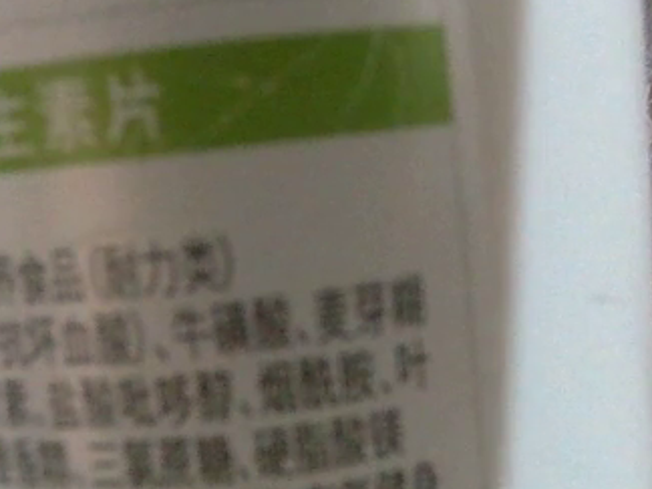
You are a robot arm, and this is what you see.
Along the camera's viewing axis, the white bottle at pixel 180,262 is 43 millimetres out.
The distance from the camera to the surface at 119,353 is 44 millimetres.
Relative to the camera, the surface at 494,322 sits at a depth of 48 millimetres.
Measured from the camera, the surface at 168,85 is 42 millimetres away.
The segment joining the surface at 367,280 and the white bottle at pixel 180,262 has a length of 10 millimetres.
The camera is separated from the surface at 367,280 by 45 millimetres.
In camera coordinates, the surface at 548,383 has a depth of 51 millimetres.
